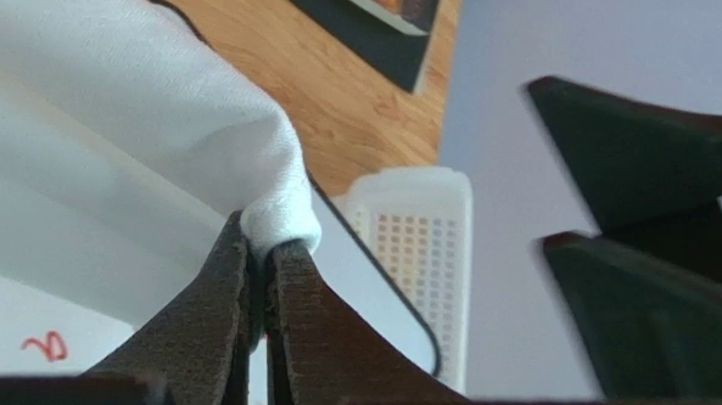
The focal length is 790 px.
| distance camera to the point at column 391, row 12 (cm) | 80 |
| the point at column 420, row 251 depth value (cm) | 83 |
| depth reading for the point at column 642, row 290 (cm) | 24 |
